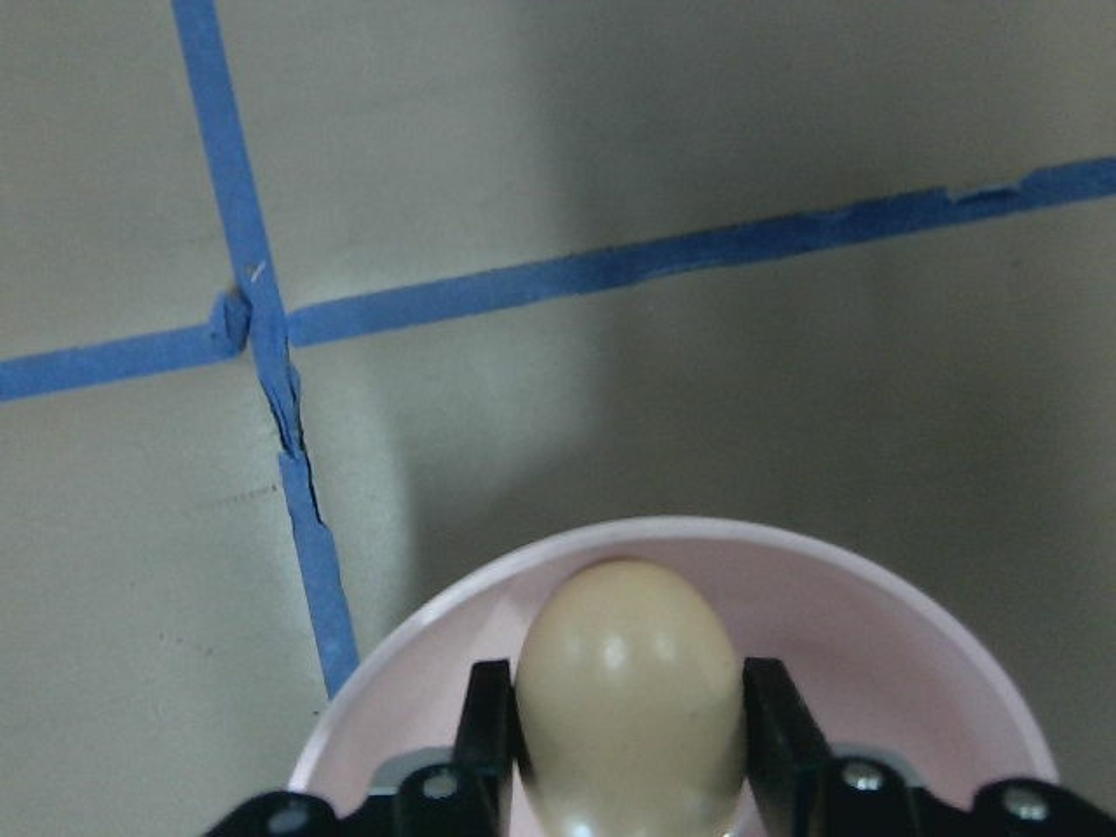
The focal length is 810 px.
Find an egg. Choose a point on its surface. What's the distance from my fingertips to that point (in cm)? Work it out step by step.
Where the fingertips would meet: pixel (625, 711), depth ~ 16.0 cm
Egg: pixel (630, 687), depth ~ 13.6 cm
Forward = object depth - fingertip depth = 13.6 - 16.0 = -2.4 cm
Right of the fingertips ~ -0.1 cm
Down from the fingertips ~ -1.3 cm
Total distance = sqrt(forward**2 + right**2 + down**2) = sqrt((-2.4)**2 + (-0.1)**2 + (-1.3)**2) = 2.7 cm
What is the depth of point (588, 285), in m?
0.206
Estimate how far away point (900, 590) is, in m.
0.144
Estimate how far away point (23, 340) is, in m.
0.201
